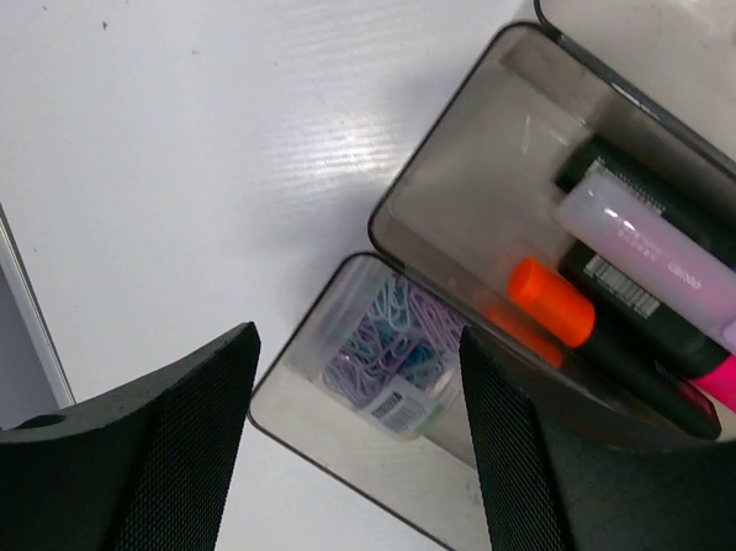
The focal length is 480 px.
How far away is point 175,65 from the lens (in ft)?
0.654

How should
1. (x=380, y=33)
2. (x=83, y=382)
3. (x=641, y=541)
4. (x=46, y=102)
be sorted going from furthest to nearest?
(x=83, y=382), (x=46, y=102), (x=380, y=33), (x=641, y=541)

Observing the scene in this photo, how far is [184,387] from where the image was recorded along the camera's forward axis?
9.7 centimetres

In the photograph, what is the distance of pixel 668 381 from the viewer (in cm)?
19.1

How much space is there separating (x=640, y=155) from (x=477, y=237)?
0.227 feet

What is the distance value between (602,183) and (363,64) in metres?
0.103

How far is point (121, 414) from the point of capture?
0.080m

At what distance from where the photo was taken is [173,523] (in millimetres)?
92

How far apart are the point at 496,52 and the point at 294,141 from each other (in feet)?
0.286

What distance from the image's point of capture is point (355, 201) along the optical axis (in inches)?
8.12

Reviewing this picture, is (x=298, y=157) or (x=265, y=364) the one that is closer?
(x=298, y=157)

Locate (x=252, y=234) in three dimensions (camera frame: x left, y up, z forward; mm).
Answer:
(51, 18, 216)

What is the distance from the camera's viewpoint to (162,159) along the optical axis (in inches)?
8.31

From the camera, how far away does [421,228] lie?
20.5 centimetres

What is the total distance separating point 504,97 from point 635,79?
4.9 centimetres

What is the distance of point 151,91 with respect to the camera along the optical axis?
20.3cm

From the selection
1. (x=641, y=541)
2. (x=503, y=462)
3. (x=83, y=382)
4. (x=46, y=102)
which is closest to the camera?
(x=641, y=541)

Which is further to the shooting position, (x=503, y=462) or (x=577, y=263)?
(x=577, y=263)

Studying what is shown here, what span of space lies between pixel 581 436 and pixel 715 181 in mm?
167

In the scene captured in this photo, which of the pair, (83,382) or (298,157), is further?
(83,382)

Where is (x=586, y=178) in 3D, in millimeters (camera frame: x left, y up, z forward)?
(-83, 37, 180)

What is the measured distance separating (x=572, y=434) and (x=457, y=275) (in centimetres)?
14.2

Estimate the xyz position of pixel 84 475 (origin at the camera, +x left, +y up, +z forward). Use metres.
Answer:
(0.038, -0.027, 0.065)
